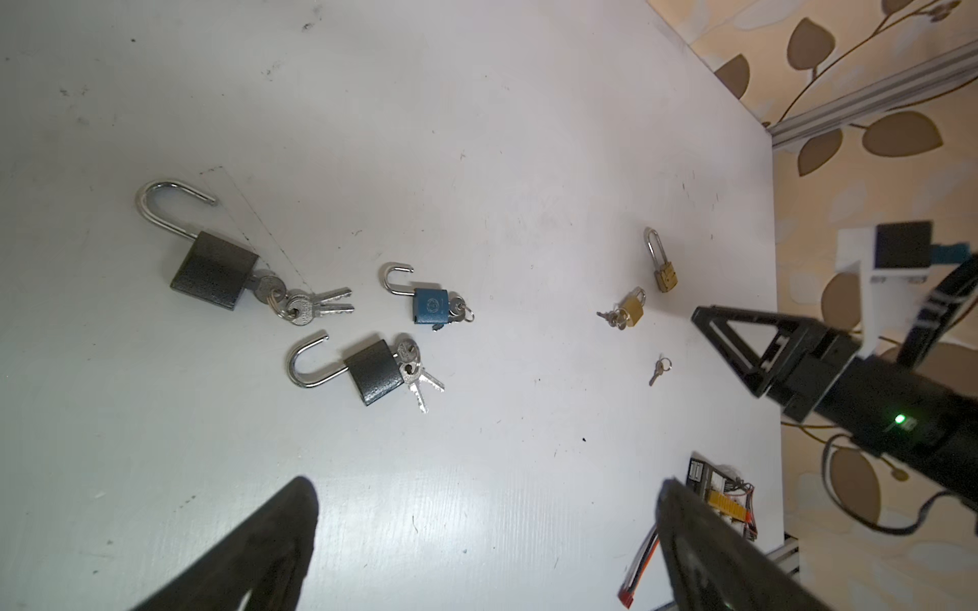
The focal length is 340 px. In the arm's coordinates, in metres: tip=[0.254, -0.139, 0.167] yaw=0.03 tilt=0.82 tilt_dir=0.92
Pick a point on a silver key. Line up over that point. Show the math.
Silver key: at (409, 355)
Going straight down, the gripper lands at: (349, 418)
Gap right in the image ≈ 0.035 m
Gap up in the image ≈ 0.038 m
Image right, in the arm's axes = (cos(yaw), sin(yaw)) = (cos(0.03), sin(0.03)) = (1.000, 0.030)
Image up, in the arm's axes = (-sin(yaw), cos(yaw)) = (-0.030, 1.000)
Move = gap right × image right + gap up × image up = 0.035 × (1.000, 0.030) + 0.038 × (-0.030, 1.000) = (0.034, 0.039) m
Target = tip + move = (0.254, -0.139) + (0.034, 0.039) = (0.288, -0.100) m
Length of the move = √(0.034² + 0.039²) = 0.052 m
Lined up to begin with (within 0.02 m)? 0.052 ≥ 0.02, so no
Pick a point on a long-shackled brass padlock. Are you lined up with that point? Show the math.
Long-shackled brass padlock: at (663, 268)
Going straight down, the gripper lands at: (349, 418)
Gap right in the image ≈ 0.352 m
Gap up in the image ≈ 0.136 m
Image right, in the arm's axes = (cos(yaw), sin(yaw)) = (cos(0.03), sin(0.03)) = (1.000, 0.030)
Image up, in the arm's axes = (-sin(yaw), cos(yaw)) = (-0.030, 1.000)
Move = gap right × image right + gap up × image up = 0.352 × (1.000, 0.030) + 0.136 × (-0.030, 1.000) = (0.348, 0.147) m
Target = tip + move = (0.254, -0.139) + (0.348, 0.147) = (0.602, 0.008) m
Length of the move = √(0.348² + 0.147²) = 0.378 m
Lined up (within 0.02 m)? 0.378 ≥ 0.02, so no
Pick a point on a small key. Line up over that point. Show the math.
Small key: at (663, 363)
Going straight down, the gripper lands at: (349, 418)
Gap right in the image ≈ 0.361 m
Gap up in the image ≈ 0.028 m
Image right, in the arm's axes = (cos(yaw), sin(yaw)) = (cos(0.03), sin(0.03)) = (1.000, 0.030)
Image up, in the arm's axes = (-sin(yaw), cos(yaw)) = (-0.030, 1.000)
Move = gap right × image right + gap up × image up = 0.361 × (1.000, 0.030) + 0.028 × (-0.030, 1.000) = (0.360, 0.039) m
Target = tip + move = (0.254, -0.139) + (0.360, 0.039) = (0.614, -0.100) m
Length of the move = √(0.360² + 0.039²) = 0.362 m
Lined up to begin with (within 0.02 m)? 0.362 ≥ 0.02, so no
